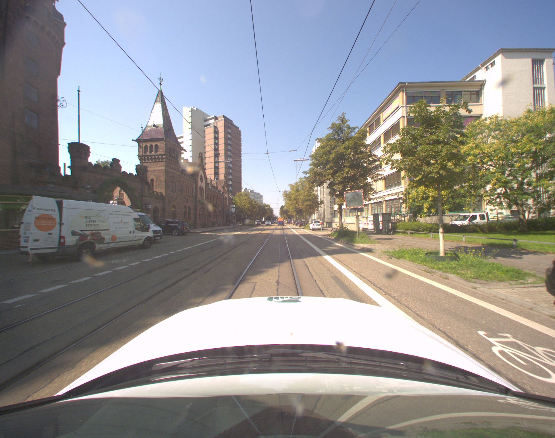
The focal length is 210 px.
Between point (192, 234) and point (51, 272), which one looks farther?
point (192, 234)

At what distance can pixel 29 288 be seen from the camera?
5191mm

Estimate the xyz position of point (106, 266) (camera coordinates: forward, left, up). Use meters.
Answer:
(7.72, 6.51, -1.79)

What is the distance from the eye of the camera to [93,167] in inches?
713

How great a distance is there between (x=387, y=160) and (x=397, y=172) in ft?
2.12

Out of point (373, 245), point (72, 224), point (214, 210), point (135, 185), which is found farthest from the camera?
point (214, 210)

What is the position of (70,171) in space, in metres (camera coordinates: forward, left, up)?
(16.49, 16.76, 3.63)

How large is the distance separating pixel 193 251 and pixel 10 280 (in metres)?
5.84

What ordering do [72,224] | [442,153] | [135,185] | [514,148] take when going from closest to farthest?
[442,153] → [72,224] → [514,148] → [135,185]

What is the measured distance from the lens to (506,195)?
12244 mm

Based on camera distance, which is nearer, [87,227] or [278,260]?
[278,260]

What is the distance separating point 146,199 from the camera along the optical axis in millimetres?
23609

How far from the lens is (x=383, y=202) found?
37925mm

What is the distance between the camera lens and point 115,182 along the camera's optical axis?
20.0m

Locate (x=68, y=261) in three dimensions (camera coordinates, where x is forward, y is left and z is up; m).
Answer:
(8.78, 9.01, -1.83)

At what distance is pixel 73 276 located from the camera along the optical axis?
6.30m

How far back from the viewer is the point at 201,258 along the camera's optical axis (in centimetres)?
863

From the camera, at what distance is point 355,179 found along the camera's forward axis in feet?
59.0

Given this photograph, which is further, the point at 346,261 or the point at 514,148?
the point at 514,148

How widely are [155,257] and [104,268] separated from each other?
2024mm

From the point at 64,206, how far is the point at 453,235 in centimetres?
2263

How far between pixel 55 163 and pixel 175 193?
15.0 m

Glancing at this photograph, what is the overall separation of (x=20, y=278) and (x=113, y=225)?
4.40 meters
